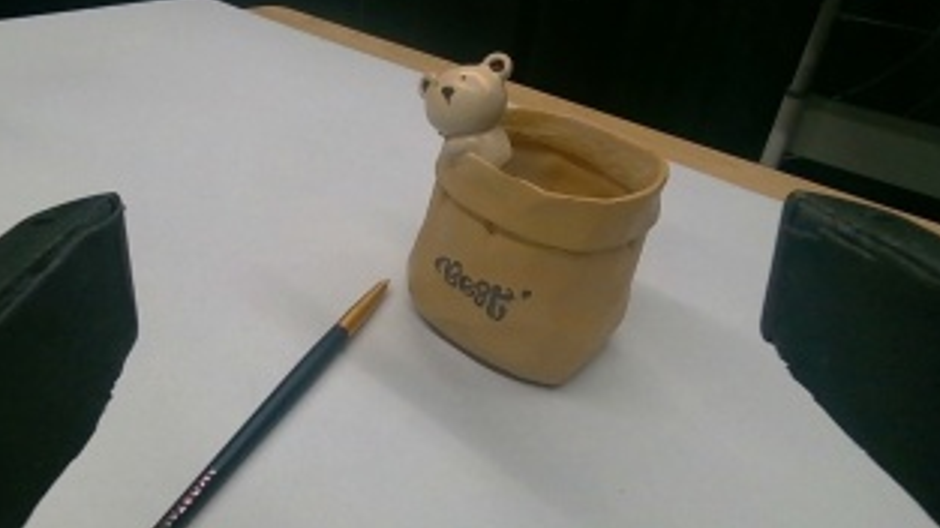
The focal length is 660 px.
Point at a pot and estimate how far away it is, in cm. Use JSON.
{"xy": [533, 250], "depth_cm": 20.9}
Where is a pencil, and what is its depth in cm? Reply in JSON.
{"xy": [277, 403], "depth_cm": 21.0}
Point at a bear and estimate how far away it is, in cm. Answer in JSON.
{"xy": [470, 106], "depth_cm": 21.4}
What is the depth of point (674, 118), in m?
2.060
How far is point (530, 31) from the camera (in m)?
1.578
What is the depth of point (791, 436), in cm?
22.2
